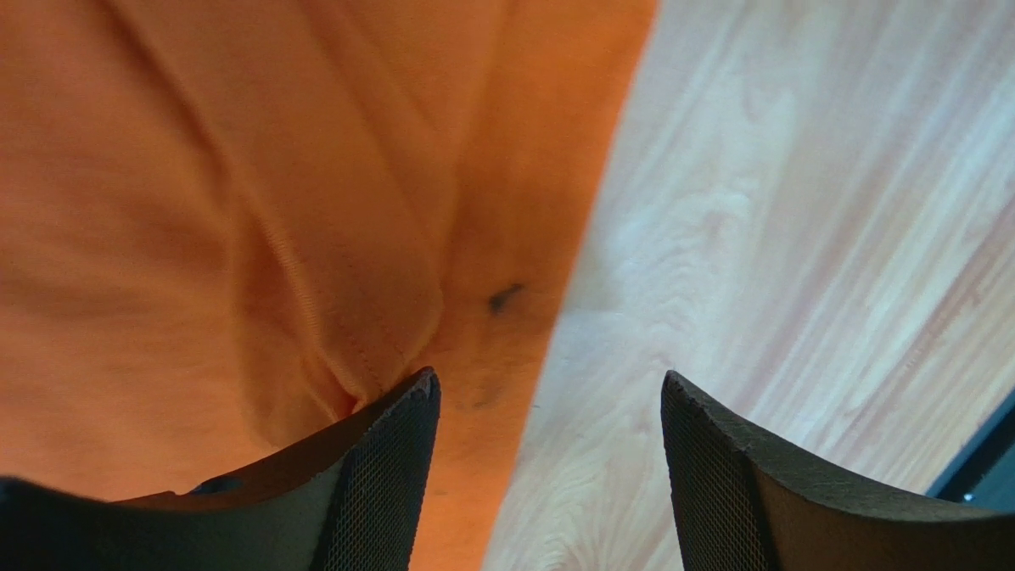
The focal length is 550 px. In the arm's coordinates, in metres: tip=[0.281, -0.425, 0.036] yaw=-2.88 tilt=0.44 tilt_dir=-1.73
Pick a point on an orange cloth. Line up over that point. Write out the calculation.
Orange cloth: pixel (300, 168)
Going straight down, the gripper lands at: (536, 342)
Error right in the image ≈ -0.055 m
Error up in the image ≈ 0.056 m
Image right, in the arm's axes = (cos(yaw), sin(yaw)) = (cos(-2.88), sin(-2.88)) = (-0.966, -0.259)
Image up, in the arm's axes = (-sin(yaw), cos(yaw)) = (0.259, -0.966)
Move = error right * image right + error up * image up = -0.055 * (-0.966, -0.259) + 0.056 * (0.259, -0.966) = (0.068, -0.040) m
New position = tip + move = (0.281, -0.425) + (0.068, -0.040) = (0.349, -0.465) m
Length of the move = sqrt(0.068^2 + (-0.040)^2) = 0.079 m
Lined up before the move (within 0.02 m)? 0.079 >= 0.02, so no
